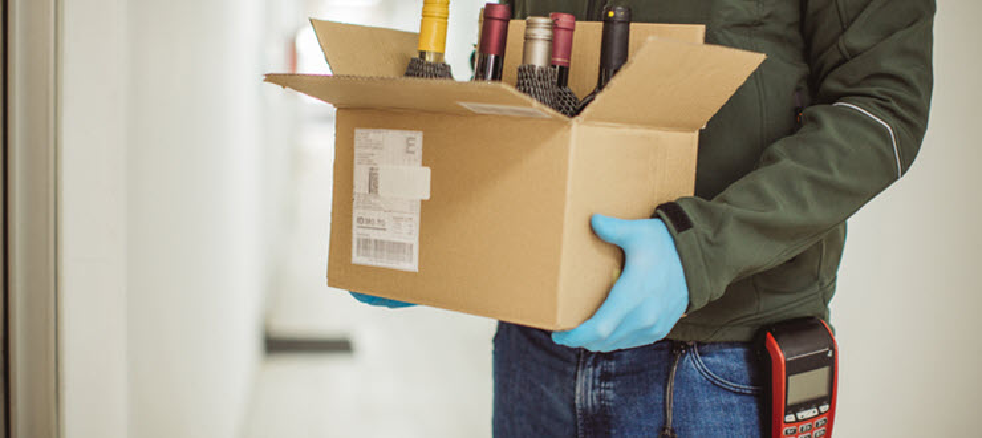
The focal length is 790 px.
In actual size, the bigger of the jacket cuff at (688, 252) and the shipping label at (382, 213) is the shipping label.
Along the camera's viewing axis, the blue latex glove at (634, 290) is 806 mm out.
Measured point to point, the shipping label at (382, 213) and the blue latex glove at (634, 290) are 292 mm apart.
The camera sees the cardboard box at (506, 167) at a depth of 810 mm.
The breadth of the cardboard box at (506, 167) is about 315 mm.
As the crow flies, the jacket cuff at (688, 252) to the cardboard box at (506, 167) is 206 mm.
